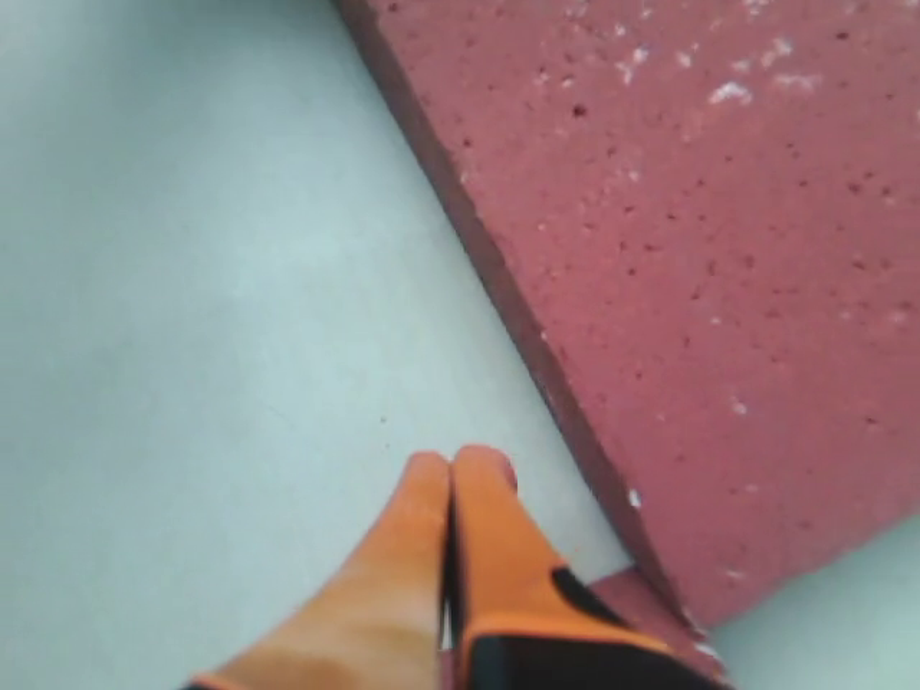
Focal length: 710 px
Prompt: In the left-right direction, how far is the red bricks located at 718,245 from the fingers? No need to be exact. Don't use digits.
Response: five centimetres right

Prompt: Determine the axial distance between the fingertips and the red bricks located at 718,245. No need to be exact. Don't use digits.
Response: three centimetres

